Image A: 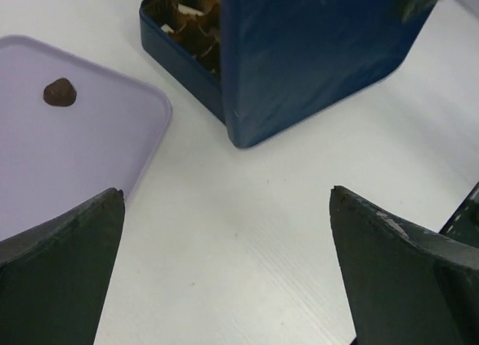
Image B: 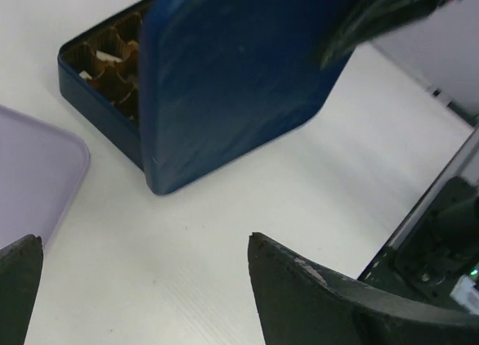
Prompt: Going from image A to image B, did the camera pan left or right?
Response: right

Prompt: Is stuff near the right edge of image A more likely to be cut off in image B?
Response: no

